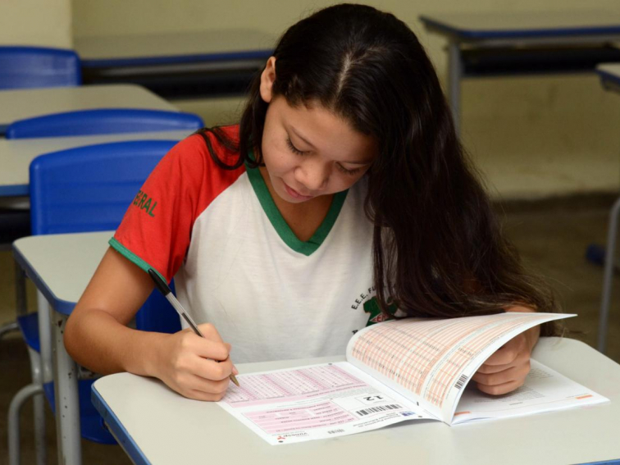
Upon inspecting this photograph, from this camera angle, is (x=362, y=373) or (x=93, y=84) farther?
(x=93, y=84)

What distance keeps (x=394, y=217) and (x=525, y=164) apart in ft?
12.3

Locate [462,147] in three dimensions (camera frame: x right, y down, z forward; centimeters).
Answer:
(21, -12, 134)

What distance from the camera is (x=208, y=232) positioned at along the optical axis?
1363 mm

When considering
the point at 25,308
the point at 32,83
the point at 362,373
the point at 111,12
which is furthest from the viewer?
the point at 111,12

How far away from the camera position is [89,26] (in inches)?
171

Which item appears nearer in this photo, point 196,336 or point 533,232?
point 196,336

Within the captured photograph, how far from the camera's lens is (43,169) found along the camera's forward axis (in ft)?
5.89

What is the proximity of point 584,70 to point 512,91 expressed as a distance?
93 cm

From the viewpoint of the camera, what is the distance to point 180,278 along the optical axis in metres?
1.43

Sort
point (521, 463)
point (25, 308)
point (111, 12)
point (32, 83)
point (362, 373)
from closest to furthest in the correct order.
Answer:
point (521, 463)
point (362, 373)
point (25, 308)
point (32, 83)
point (111, 12)

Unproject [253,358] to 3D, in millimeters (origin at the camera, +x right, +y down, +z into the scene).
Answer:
(-84, 187, 1410)

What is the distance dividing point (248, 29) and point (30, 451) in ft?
7.42

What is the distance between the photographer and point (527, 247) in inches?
167

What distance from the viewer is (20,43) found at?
10.5 feet

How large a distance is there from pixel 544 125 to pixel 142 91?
8.42 ft

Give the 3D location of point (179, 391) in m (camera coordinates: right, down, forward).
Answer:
(-0.14, 0.17, 1.05)

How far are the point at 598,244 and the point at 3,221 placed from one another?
2.84 metres

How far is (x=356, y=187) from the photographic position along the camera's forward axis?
1433 mm

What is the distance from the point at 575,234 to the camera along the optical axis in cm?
445

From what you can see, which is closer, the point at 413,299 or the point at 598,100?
the point at 413,299

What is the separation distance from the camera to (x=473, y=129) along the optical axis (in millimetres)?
4817

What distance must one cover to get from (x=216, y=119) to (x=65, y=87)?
151 cm
